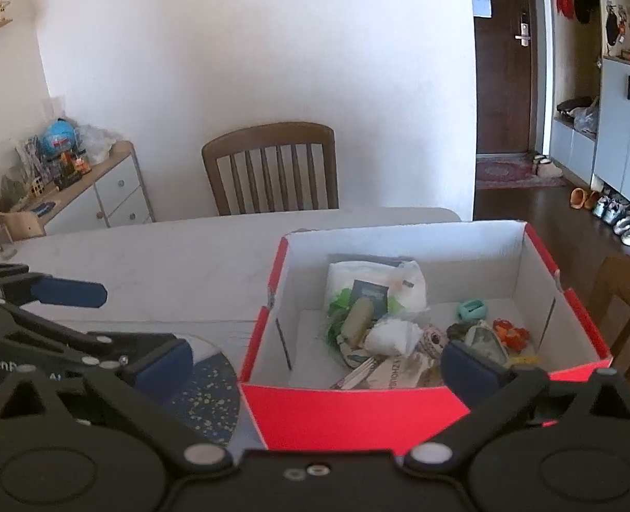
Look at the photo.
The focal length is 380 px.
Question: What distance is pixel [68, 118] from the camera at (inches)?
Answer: 49.2 inches

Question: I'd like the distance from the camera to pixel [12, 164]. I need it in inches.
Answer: 37.5 inches

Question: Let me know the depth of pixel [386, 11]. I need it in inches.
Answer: 41.1 inches

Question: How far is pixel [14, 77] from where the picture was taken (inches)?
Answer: 38.3 inches

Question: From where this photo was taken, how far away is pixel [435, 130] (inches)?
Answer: 49.8 inches

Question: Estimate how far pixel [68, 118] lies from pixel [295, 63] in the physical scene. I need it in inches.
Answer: 36.9 inches

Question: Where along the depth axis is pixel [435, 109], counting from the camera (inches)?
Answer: 48.1 inches

